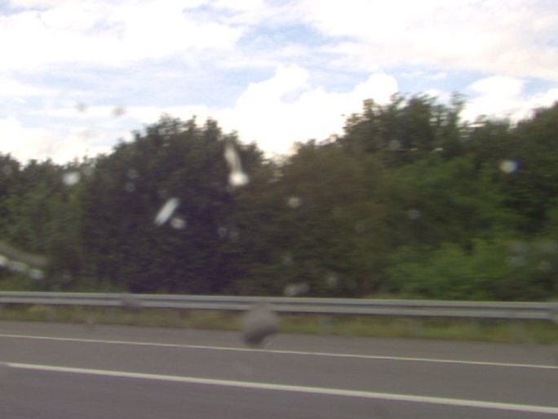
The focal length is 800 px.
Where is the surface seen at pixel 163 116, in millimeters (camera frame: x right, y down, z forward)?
(-4686, -3603, 32149)

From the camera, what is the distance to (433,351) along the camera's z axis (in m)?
14.1

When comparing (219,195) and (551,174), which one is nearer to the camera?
(219,195)

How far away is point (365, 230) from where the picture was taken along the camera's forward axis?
1130 inches

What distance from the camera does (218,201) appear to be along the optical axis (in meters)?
31.8

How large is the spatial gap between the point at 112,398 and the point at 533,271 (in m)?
19.4

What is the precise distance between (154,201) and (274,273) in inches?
208

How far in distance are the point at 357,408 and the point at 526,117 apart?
123 feet

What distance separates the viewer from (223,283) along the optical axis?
30.8 m

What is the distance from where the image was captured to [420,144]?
127 feet

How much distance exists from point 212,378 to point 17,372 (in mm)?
2776

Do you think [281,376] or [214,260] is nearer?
[281,376]

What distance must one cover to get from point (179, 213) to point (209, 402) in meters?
21.9

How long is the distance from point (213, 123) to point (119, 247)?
20.0ft

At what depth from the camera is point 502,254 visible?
89.2 ft

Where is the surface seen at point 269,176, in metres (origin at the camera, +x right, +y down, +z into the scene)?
(-0.41, -1.09, 28.47)

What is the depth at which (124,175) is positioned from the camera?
99.7 feet

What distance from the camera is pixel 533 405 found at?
28.8 feet

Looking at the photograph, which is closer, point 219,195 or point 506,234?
point 219,195

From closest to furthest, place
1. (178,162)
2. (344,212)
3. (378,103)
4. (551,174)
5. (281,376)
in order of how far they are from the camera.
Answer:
(281,376) < (344,212) < (178,162) < (551,174) < (378,103)

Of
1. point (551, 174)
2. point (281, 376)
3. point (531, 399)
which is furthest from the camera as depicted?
point (551, 174)

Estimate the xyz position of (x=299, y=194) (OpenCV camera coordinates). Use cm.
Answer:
(63, -48, 2834)

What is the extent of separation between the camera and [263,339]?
16.3m
